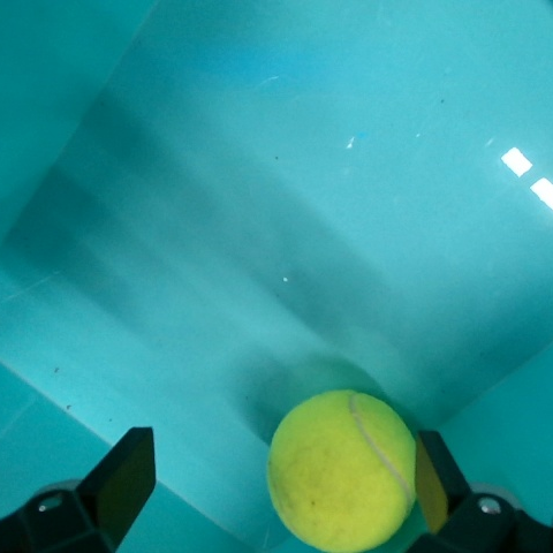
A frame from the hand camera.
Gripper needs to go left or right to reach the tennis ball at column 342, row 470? right
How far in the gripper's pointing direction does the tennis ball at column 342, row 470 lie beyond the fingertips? about 0.009 m
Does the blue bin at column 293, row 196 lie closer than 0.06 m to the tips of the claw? no
